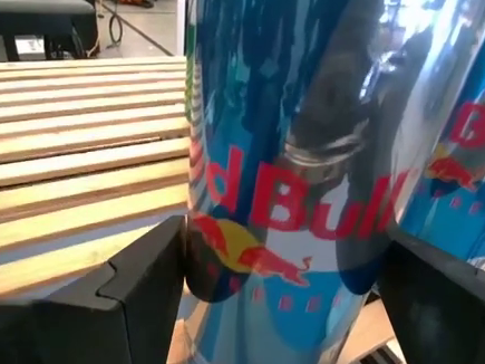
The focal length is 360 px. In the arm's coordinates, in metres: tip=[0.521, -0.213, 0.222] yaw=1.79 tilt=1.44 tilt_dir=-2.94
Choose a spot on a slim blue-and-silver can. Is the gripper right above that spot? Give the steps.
Slim blue-and-silver can: at (274, 152)
Going straight down, the gripper lands at: (266, 338)
Gap right in the image ≈ -0.009 m (as if seen from straight overhead; perspective puts the point's pixel right of the landing spot)
Gap up in the image ≈ -0.026 m (as if seen from straight overhead; perspective puts the point's pixel above the landing spot)
Image right, in the arm's axes = (cos(yaw), sin(yaw)) = (cos(1.79), sin(1.79)) = (-0.217, 0.976)
Image up, in the arm's axes = (-sin(yaw), cos(yaw)) = (-0.976, -0.217)
Move = gap right · image right + gap up · image up = -0.009 · (-0.217, 0.976) + (-0.026) · (-0.976, -0.217) = (0.027, -0.003) m
Goal = tip + move = (0.521, -0.213) + (0.027, -0.003) = (0.548, -0.216) m
Distance to move = √(0.027² + (-0.003)²) = 0.027 m
Lined up (within 0.02 m)? 0.027 ≥ 0.02, so no
